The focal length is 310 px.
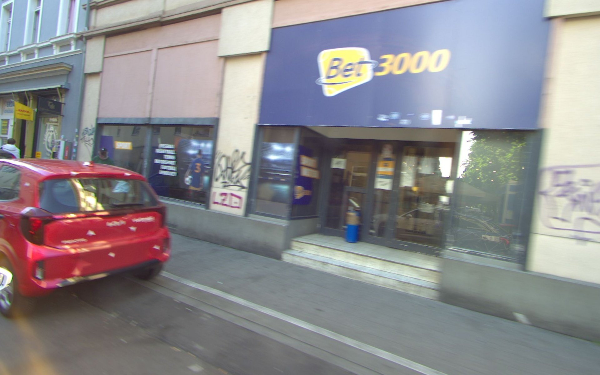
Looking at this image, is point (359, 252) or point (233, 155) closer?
point (359, 252)

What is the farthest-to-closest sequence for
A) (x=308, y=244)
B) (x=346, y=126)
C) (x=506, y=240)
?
(x=308, y=244)
(x=346, y=126)
(x=506, y=240)

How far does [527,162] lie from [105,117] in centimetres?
988

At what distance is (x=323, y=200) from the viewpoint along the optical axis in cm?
699

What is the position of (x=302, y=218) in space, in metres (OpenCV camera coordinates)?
(0.04, 0.45, 6.32)

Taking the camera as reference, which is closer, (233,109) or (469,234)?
(469,234)

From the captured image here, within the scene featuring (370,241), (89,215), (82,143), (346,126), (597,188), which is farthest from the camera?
(82,143)

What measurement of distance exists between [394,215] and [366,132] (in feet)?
5.81

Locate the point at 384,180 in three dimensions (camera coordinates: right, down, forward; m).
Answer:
(1.72, -0.31, 6.36)

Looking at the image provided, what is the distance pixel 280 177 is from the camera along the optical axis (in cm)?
593

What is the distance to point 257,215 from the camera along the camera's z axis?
241 inches

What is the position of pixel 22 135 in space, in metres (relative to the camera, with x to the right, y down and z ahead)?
(-10.72, -2.25, 11.87)

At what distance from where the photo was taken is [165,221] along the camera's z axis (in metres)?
4.06

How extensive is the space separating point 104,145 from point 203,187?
4.17 metres

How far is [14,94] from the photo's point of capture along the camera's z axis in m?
11.6

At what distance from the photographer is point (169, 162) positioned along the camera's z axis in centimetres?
747

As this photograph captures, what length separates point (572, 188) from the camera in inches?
153

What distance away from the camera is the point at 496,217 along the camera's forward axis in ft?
14.9

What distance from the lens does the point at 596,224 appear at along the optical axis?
377 centimetres

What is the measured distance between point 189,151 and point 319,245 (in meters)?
3.78

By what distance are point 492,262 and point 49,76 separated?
13651mm

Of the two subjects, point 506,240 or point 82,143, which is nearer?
point 506,240

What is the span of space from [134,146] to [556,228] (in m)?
9.69
